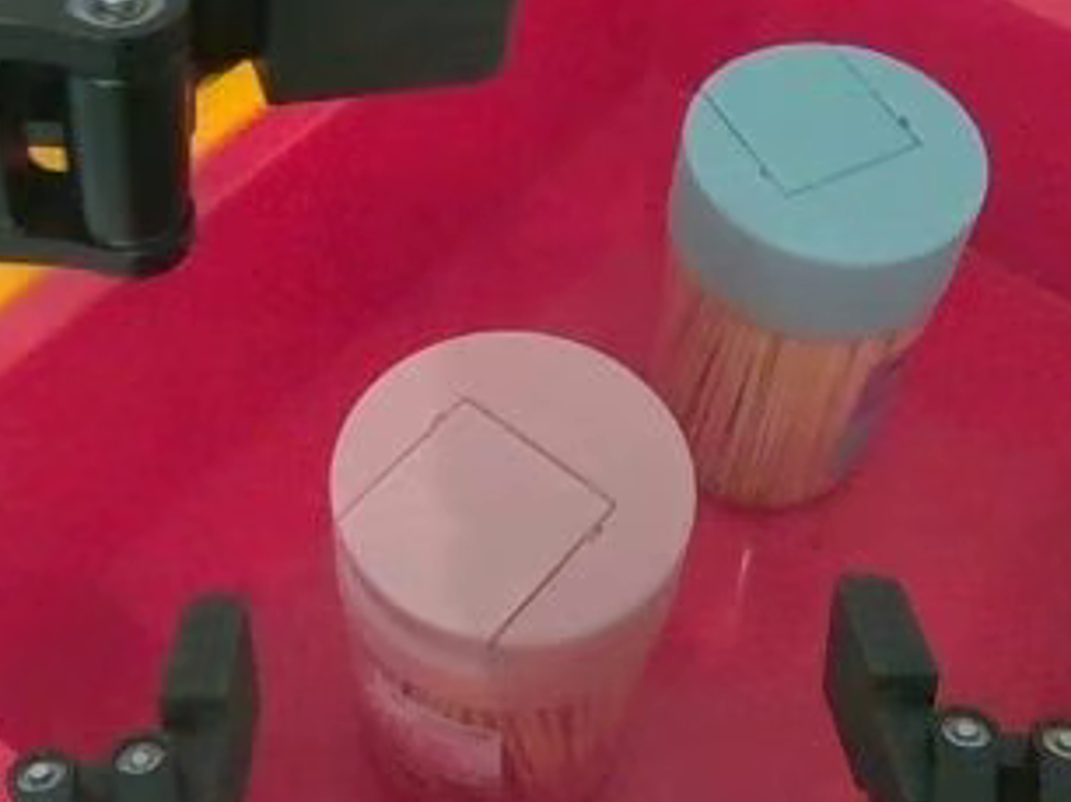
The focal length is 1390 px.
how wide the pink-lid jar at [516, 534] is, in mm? roughly 47mm
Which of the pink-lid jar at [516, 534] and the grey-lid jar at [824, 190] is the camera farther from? the grey-lid jar
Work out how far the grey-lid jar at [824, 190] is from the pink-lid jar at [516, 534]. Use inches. roughly 3.1in
